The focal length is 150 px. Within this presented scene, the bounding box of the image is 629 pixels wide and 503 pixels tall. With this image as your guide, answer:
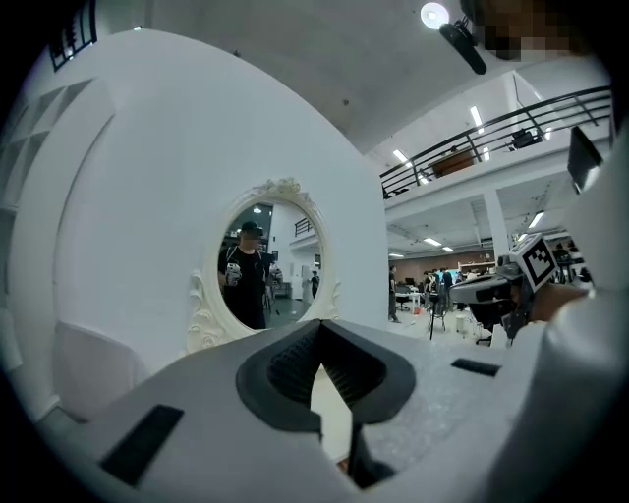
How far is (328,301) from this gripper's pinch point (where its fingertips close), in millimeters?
597

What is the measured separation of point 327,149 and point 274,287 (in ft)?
2.80

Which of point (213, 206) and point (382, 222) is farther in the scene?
point (382, 222)

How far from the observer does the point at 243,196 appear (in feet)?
1.71

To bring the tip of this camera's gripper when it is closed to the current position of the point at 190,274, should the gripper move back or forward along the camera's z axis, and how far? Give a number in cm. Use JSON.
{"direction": "forward", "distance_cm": 30.1}

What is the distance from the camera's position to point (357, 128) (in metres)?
3.60

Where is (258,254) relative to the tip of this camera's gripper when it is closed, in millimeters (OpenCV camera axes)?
(-239, -30, 462)

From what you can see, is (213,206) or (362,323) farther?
(362,323)

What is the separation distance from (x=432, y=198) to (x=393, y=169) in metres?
1.37

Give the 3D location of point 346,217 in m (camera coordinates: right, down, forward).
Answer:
(0.170, -0.181, 0.827)

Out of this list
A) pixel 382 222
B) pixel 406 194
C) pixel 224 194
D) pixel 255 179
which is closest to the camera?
pixel 224 194

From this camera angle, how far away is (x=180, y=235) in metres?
0.41

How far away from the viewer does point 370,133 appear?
11.256 ft

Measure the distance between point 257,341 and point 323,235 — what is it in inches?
25.72

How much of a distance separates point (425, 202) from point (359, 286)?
2.56m

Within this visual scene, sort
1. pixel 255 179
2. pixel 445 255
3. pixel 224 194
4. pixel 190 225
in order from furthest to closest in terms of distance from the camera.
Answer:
pixel 445 255, pixel 255 179, pixel 224 194, pixel 190 225

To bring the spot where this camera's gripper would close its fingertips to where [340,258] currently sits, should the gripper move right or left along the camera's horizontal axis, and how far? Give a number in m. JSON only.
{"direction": "right", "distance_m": 0.116}

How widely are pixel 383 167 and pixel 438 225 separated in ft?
9.68

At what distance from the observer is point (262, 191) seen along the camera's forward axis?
1.828ft

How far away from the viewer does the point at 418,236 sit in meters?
4.11

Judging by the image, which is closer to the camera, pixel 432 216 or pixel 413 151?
pixel 432 216

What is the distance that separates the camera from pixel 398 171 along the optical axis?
3199mm

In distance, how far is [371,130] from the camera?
11.015ft

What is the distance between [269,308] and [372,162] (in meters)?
5.79

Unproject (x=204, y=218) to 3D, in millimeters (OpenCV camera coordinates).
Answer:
(-403, -111, 457)

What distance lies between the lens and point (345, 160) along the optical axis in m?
0.91

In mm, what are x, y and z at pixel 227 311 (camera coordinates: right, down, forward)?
(-316, 223, 457)
